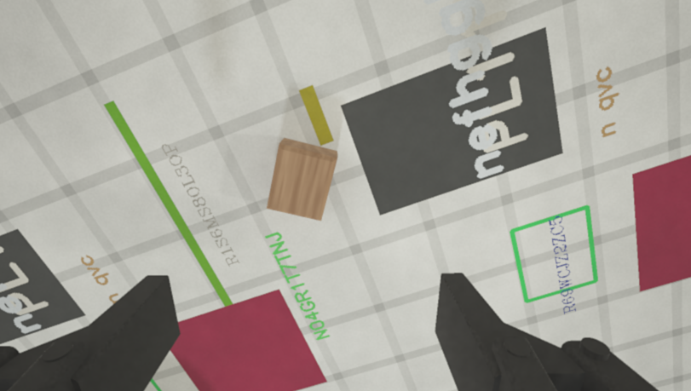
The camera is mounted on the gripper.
The straight-line distance between the surface at <492, 205> and the block at <302, 179> is 8.2 centimeters.
In camera coordinates, the block at <302, 179> has a depth of 11.9 centimeters.
For the surface at <181, 365> versus the surface at <689, 20>, the deeper object is the surface at <181, 365>.
distance from the surface at <563, 150> to the surface at <72, 182> is roughly 20.1 centimeters
The surface at <72, 182> lies at roughly 13.2 centimeters from the camera.
Comparing how far the surface at <563, 150> and the surface at <233, 311> are from the camera, the farther is the surface at <233, 311>.
